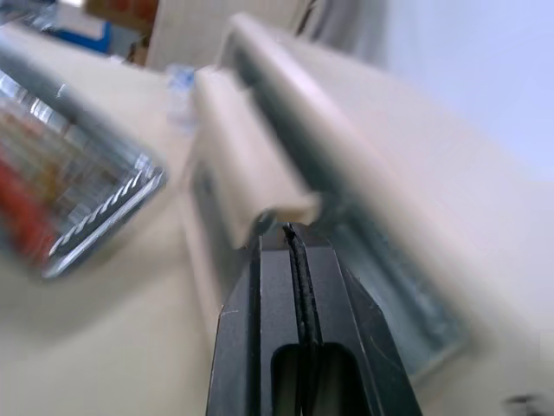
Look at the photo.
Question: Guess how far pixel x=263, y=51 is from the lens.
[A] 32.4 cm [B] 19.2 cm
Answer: B

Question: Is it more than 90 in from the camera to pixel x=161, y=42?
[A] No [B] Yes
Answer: A

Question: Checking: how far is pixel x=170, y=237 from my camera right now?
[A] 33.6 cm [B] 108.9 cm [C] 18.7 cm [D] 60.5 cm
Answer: A

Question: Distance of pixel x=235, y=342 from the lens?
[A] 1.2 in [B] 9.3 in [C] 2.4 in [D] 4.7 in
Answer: C

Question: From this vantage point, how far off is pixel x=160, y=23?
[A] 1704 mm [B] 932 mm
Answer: B

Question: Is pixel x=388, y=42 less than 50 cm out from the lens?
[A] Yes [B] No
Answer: B

